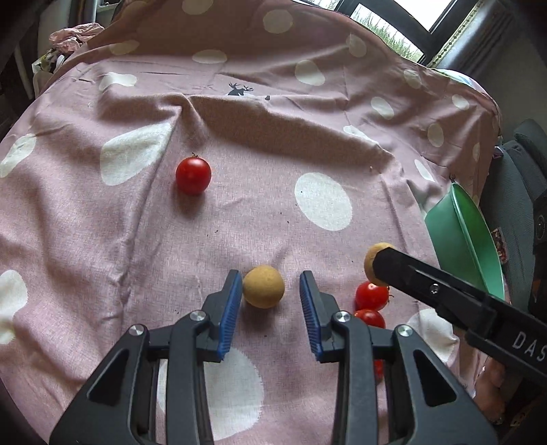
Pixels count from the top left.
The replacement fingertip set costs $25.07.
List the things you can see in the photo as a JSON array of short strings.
["pink cloth with pale spots", "red cherry tomatoes", "tan round fruits", "green bowl-like container", "gripper with blue fingertips", "black mechanical arm part"]
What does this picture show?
A gripper with blue fingertips is positioned around a small tan round fruit on a pink spotted cloth, with red cherry tomatoes and a green container nearby.
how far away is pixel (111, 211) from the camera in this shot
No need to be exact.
10 cm.
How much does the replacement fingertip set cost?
$25.07
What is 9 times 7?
63
